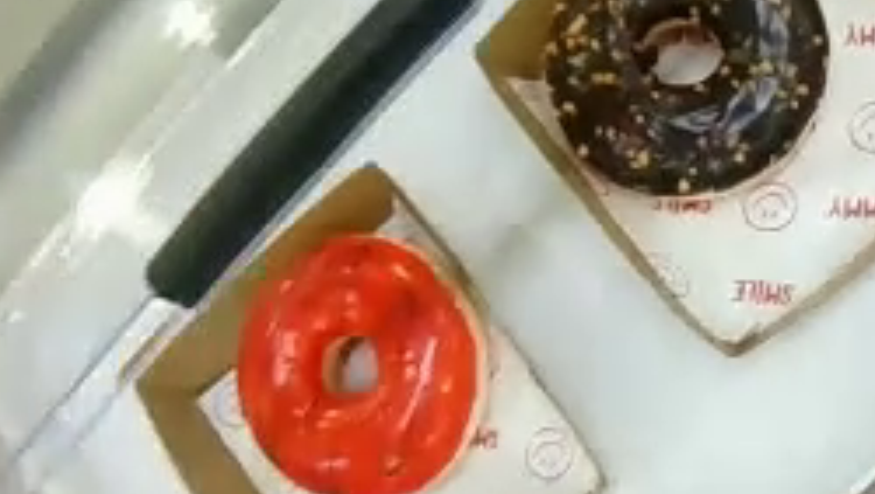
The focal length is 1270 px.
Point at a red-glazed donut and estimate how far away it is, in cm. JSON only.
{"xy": [386, 439], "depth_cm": 41.8}
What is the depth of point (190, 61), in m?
0.281
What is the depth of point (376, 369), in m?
0.428
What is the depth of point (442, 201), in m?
0.447
